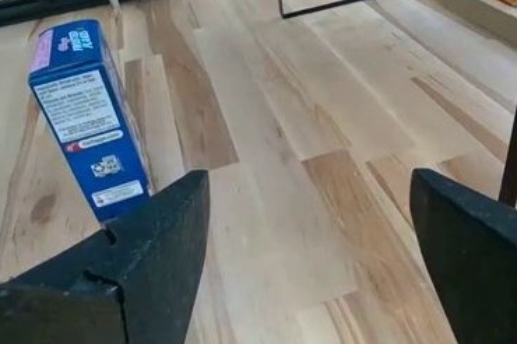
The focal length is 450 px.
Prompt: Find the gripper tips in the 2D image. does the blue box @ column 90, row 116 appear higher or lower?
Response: higher

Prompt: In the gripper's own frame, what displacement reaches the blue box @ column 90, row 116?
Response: 12.3 cm to the left; 4.6 cm down; 16.2 cm forward

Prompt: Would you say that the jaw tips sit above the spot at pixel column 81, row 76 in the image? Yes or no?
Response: no

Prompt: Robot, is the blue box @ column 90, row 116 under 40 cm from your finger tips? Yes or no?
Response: yes

